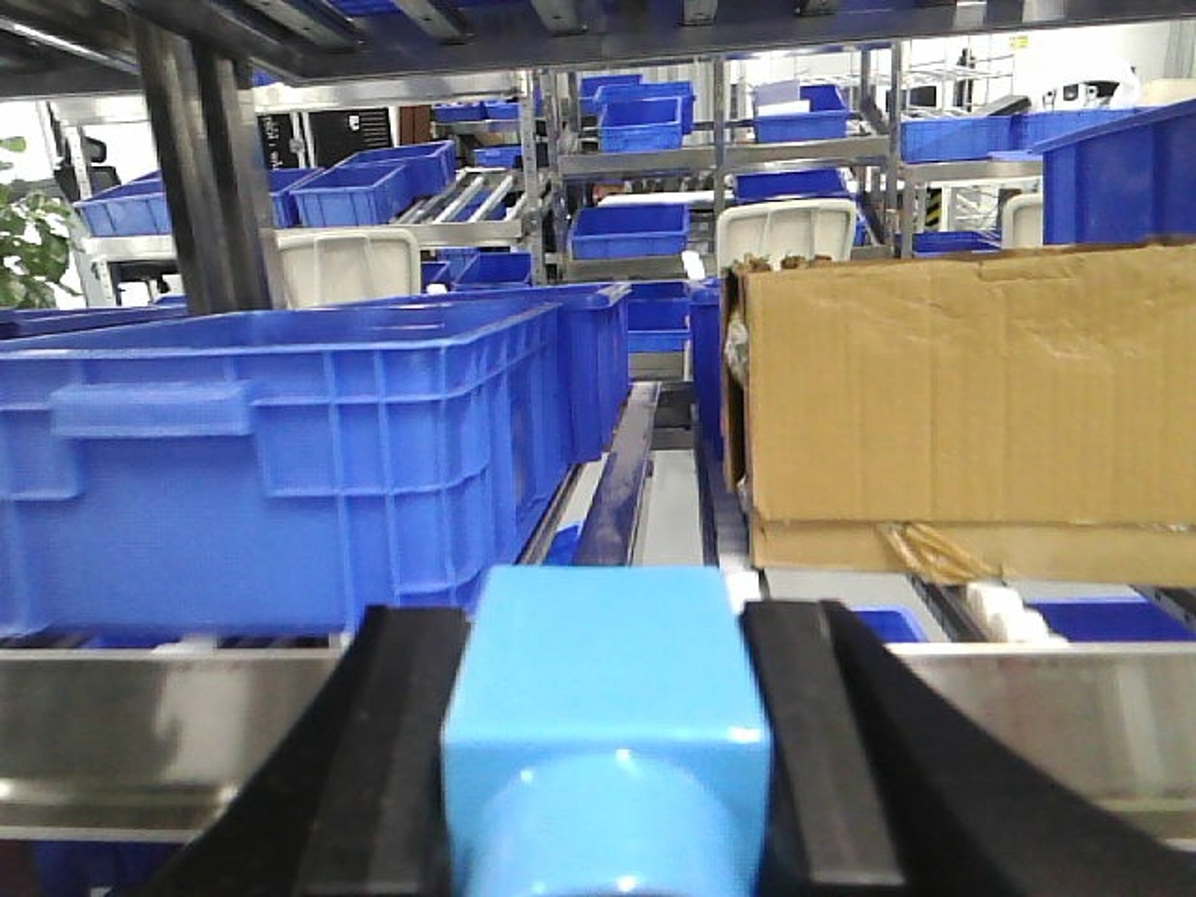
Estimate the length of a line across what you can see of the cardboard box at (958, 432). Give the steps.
Real size ≈ 18.7 cm
Edges: (958, 258), (958, 582)
Apparent size = 582 − 258 = 324 px
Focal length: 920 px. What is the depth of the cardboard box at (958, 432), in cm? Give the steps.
Depth = focal length × real size / apparent size = 920 × 18.7 / 324 = 53.1 cm
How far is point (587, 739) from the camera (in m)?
0.08
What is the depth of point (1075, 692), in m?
0.43
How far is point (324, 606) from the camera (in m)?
0.50
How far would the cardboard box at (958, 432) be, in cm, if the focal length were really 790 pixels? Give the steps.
Depth = focal length × real size / apparent size = 790 × 18.7 / 324 = 45.6 cm
